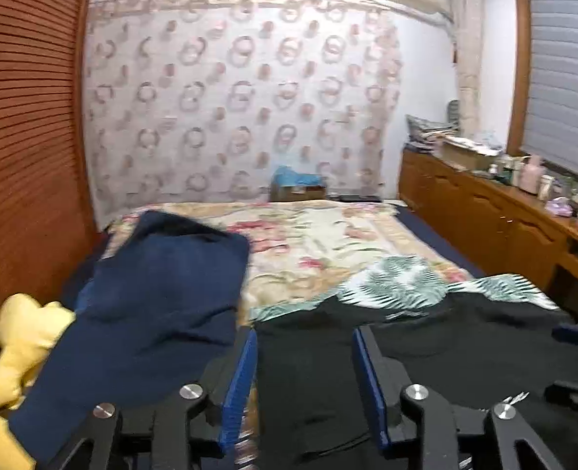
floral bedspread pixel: (x=312, y=237)
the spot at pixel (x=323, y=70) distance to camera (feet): 6.1
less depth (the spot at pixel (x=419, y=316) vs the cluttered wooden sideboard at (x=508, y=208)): spot at pixel (x=419, y=316)
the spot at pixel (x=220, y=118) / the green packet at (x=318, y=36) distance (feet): Not visible.
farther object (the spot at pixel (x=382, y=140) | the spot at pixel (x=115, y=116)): spot at pixel (x=382, y=140)
